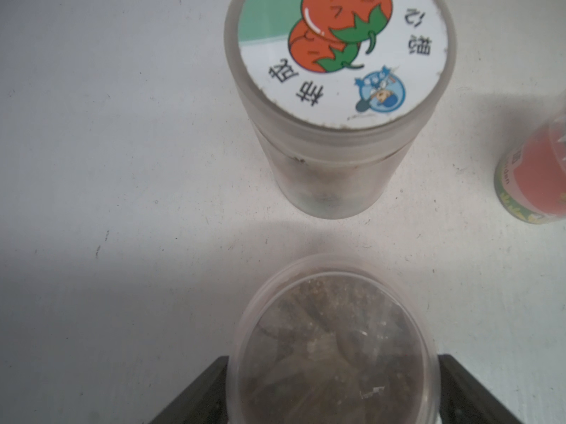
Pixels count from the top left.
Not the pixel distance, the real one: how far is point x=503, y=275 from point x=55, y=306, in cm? 27.4
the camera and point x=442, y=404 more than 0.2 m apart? nope
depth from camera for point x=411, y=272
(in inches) 5.4
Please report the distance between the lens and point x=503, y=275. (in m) 0.129
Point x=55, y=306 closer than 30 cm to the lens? yep
